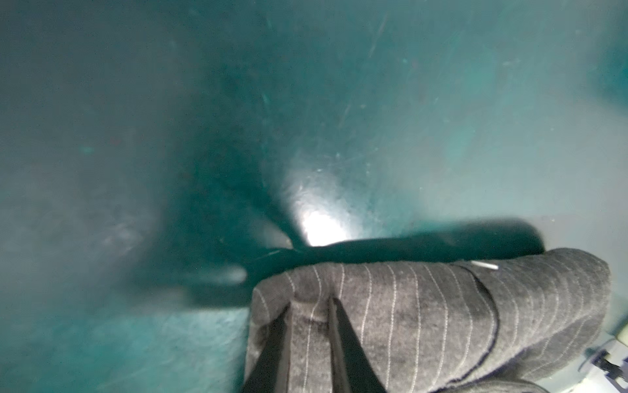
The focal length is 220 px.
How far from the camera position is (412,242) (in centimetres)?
10.8

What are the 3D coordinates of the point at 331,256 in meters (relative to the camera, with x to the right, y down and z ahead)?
(0.009, 0.026, 0.095)

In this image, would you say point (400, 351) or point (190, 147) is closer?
point (190, 147)

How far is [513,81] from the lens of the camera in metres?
0.088

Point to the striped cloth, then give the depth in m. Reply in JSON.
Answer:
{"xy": [442, 323], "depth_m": 0.100}

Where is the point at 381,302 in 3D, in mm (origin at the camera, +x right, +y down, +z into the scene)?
(30, 44, 95)

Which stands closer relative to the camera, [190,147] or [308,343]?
[190,147]

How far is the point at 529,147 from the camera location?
10.8cm

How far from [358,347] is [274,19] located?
9.3 centimetres

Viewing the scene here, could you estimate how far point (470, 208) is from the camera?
11.2 cm

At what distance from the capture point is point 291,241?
85mm

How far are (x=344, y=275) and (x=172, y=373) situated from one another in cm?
8.4

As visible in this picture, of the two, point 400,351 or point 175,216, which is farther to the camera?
point 400,351

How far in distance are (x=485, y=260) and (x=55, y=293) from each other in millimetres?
189

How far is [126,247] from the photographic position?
67mm

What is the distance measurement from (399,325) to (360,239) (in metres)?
0.040

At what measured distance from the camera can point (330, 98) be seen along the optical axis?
2.69 inches

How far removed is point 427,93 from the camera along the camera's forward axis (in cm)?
7.8
